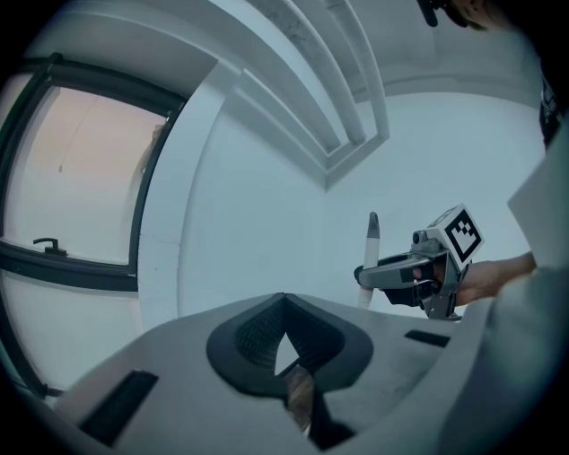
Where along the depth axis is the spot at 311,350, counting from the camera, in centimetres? ~6.6 centimetres
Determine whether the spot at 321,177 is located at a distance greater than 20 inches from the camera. yes
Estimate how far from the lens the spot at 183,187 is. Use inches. ~12.2 inches
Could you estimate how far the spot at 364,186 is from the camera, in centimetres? ~89.0 centimetres
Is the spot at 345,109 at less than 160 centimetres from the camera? yes
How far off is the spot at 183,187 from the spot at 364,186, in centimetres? ~105.7 centimetres
